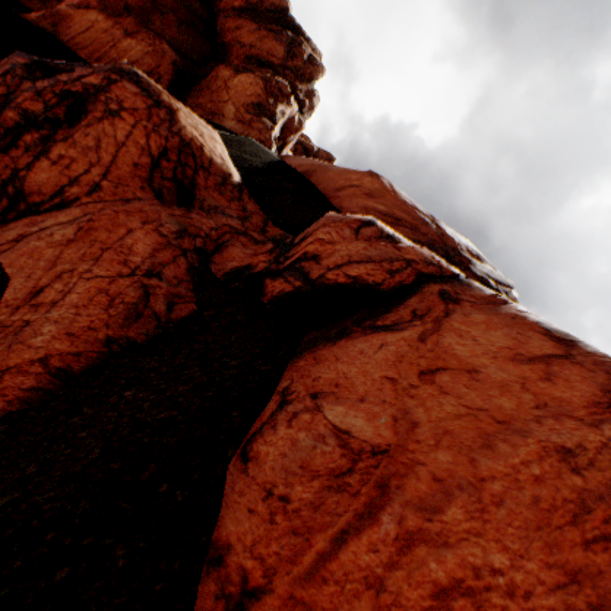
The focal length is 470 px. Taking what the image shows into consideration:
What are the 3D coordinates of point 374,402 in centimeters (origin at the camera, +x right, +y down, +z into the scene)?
(62, 89, 415)

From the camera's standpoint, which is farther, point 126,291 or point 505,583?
point 126,291

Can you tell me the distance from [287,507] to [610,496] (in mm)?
2322

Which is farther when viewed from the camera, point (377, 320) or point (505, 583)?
point (377, 320)

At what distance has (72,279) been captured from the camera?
5433 millimetres

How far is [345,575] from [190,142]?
6.65 metres

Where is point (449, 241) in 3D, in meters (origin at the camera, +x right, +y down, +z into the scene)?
(3.03, -1.28, 10.22)

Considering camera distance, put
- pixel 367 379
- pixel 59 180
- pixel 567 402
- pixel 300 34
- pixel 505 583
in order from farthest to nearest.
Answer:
pixel 300 34, pixel 59 180, pixel 367 379, pixel 567 402, pixel 505 583

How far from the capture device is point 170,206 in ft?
22.5

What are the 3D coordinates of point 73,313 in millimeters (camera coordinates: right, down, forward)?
(-2479, 105, 4972)

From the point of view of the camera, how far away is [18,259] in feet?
19.1

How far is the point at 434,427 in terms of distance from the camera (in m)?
3.68

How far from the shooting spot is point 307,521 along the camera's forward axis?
134 inches

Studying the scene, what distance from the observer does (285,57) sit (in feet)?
70.9

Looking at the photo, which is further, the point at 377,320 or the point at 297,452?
the point at 377,320

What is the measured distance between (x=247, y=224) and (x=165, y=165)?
1.49 metres

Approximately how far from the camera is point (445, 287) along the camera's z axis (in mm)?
5471

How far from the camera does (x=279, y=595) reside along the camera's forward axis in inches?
121

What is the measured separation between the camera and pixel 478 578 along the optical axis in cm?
290

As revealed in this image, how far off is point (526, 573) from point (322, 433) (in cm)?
183

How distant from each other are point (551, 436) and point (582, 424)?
0.28 metres

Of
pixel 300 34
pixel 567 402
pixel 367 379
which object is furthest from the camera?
pixel 300 34

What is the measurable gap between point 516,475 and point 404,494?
803mm
